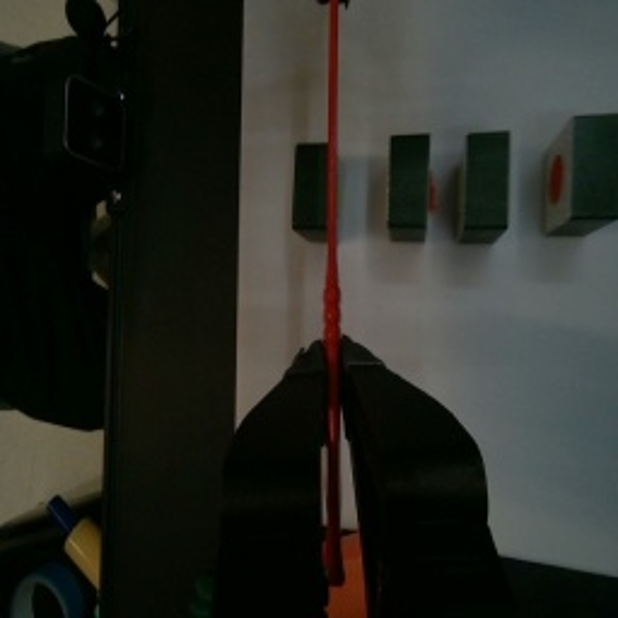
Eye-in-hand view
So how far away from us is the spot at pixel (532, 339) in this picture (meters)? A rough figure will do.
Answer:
0.21 m.
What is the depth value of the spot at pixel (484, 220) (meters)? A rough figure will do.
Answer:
0.18 m.
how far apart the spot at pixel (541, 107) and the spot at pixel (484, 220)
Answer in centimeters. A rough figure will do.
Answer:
7 cm.
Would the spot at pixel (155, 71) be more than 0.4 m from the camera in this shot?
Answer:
No.
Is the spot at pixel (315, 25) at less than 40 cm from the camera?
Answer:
Yes.
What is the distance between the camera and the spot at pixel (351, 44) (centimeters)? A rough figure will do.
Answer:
24 cm.
